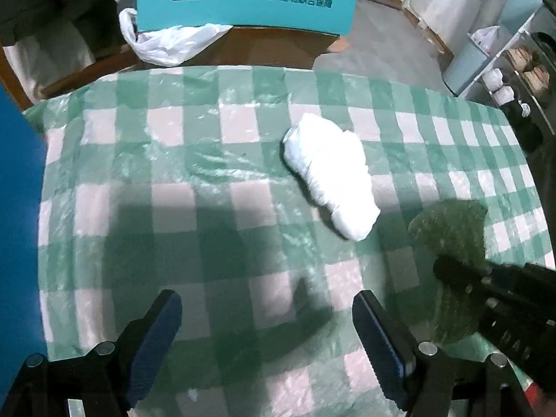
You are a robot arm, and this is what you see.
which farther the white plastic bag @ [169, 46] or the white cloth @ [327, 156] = The white plastic bag.
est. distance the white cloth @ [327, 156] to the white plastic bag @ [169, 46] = 30.1 centimetres.
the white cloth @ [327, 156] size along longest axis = 8.7 centimetres.
